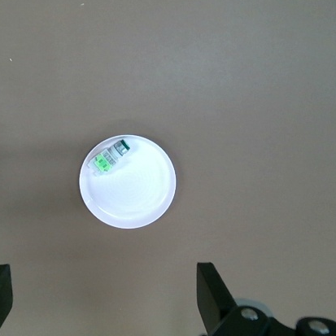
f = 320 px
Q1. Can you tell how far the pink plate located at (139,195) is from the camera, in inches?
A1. 24.4

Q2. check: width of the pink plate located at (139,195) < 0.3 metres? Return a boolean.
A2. True

